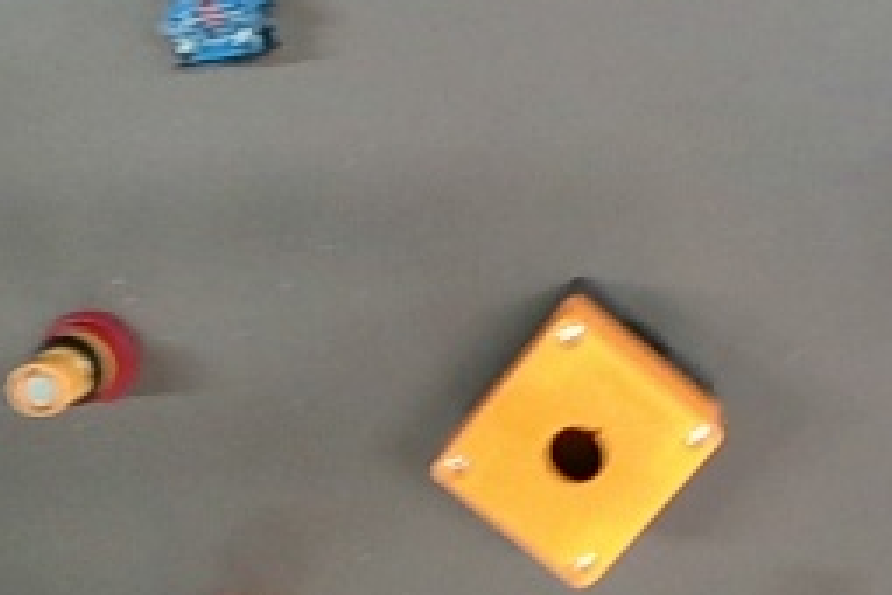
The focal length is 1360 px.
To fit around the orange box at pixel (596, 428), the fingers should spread 7.4 cm.
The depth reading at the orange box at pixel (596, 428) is 47.7 cm.
